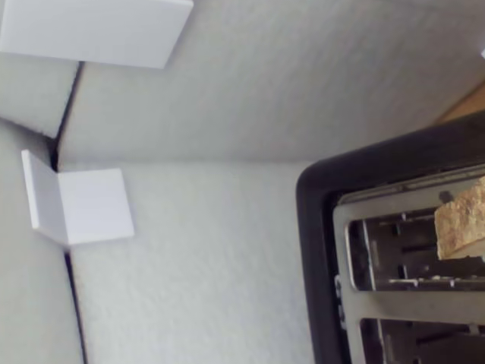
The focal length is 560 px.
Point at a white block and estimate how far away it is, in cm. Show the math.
Location: (79, 19)
Opposite edges: (4, 8), (179, 33)
Span in the image = sqrt((179 - 4)^2 + (33 - 8)^2) = 177 px
Physical span ≈ 12.6 cm
Distance from the camera = focal length * physical span / span in the image = 560 * 12.6 / 177 = 39.9 cm
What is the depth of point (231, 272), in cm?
59.1
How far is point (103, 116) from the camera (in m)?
0.529
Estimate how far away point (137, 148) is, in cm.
59.3
